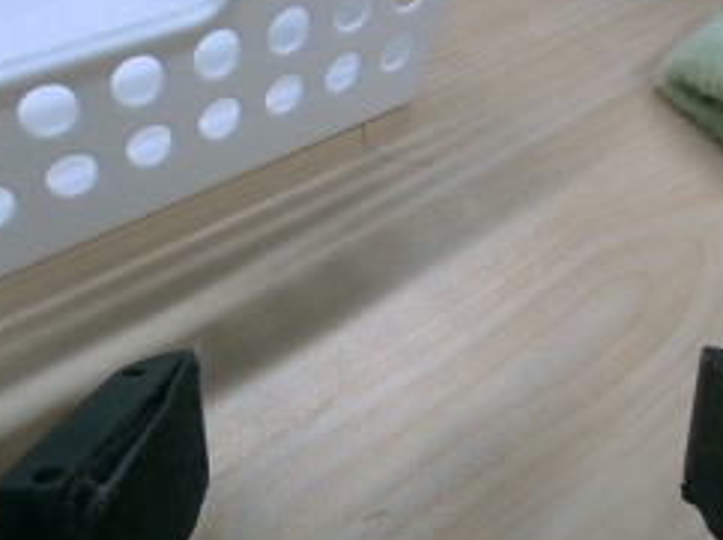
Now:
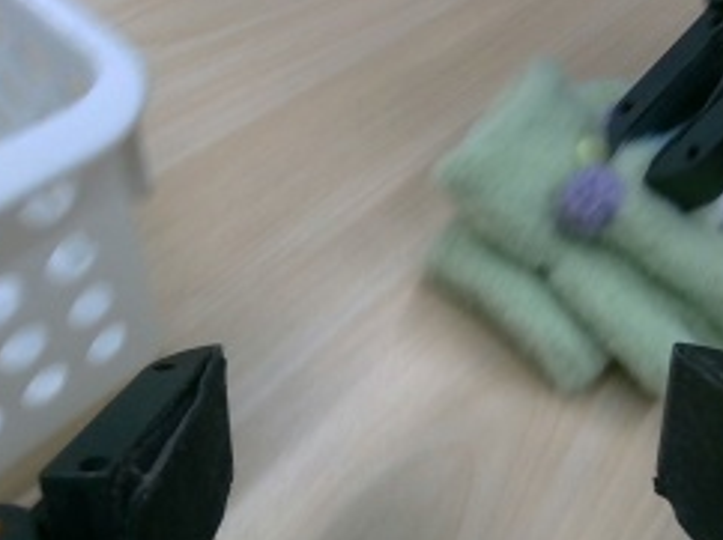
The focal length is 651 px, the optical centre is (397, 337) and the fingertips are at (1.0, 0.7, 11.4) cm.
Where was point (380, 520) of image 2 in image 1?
[615, 280]
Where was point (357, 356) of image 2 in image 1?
[592, 143]
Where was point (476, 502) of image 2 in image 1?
[706, 285]
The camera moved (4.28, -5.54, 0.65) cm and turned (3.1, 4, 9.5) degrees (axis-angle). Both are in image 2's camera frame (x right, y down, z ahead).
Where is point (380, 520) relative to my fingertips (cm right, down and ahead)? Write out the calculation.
In image 1: (615, 280)
Lens distortion: small
Without the rotation = (615, 280) rotated by (-3.1, -4, -9.5) degrees = (556, 285)
Parallax in y = 285 - 520 = -235 px
Pixels from centre = 285 - 337 = -52 px
Depth = (focal length · move down - pixels from centre · move ahead) / parallax = (651 · (-5.54) - (-52) · 0.65) / (-235) = (-3606.54 - (-33.8)) / (-235) = -3572.74 / (-235) = 15.2 cm
Right of the camera = (x - centre x) · depth / focal length = (380 - 397) · 15.2 / 651 = -0.4 cm
Down from the camera = (y - centre y) · depth / focal length = (520 - 337) · 15.2 / 651 = 4.3 cm
From the fingertips = (right, down, depth) - fingertips = (-0.4, 4.3, 15.2) - (1.0, 0.7, 11.4) = (-1.4, 3.6, 3.8) cm
Between the fingers? no
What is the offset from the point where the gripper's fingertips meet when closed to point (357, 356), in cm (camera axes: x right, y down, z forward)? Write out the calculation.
In image 1: (592, 143)
Lens distortion: small
Without the rotation = (592, 143) rotated by (-3.1, -4, -9.5) degrees = (511, 159)
Parallax in y = 159 - 356 = -197 px
Pixels from centre = 159 - 337 = -178 px
Depth = (focal length · move down - pixels from centre · move ahead) / parallax = (651 · (-5.54) - (-178) · 0.65) / (-197) = (-3606.54 - (-115.7)) / (-197) = -3490.84 / (-197) = 17.7 cm
Right of the camera = (x - centre x) · depth / focal length = (357 - 397) · 17.7 / 651 = -1.1 cm
Down from the camera = (y - centre y) · depth / focal length = (356 - 337) · 17.7 / 651 = 0.5 cm
From the fingertips = (right, down, depth) - fingertips = (-1.1, 0.5, 17.7) - (1.0, 0.7, 11.4) = (-2.1, -0.2, 6.3) cm
Between the fingers? no
